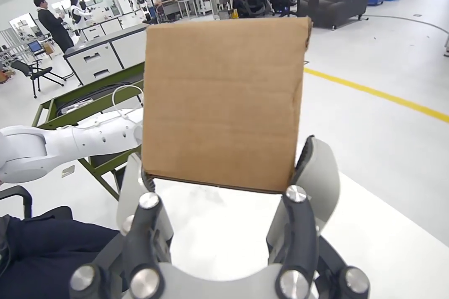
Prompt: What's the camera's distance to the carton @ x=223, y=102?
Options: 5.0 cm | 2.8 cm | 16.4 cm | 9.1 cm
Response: 9.1 cm

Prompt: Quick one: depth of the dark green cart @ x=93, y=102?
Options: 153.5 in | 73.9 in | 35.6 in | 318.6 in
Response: 35.6 in

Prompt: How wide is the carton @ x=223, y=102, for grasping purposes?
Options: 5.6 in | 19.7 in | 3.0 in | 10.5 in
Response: 3.0 in

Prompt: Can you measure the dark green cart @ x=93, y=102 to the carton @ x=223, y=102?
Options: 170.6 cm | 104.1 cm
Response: 104.1 cm

